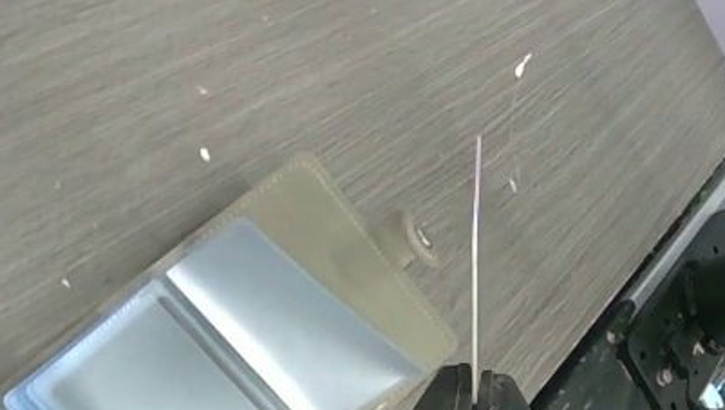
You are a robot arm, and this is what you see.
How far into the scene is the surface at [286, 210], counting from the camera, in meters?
The camera is 0.306 meters from the surface at [286, 210].
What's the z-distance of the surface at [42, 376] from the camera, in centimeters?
That's 26.7 centimeters.
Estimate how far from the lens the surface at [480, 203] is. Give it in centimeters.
Estimated at 43.1 centimeters.
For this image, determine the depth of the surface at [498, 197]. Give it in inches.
It's 17.4 inches away.
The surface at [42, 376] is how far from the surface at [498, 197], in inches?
Best guess: 10.1 inches.
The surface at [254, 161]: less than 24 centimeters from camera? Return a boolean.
False
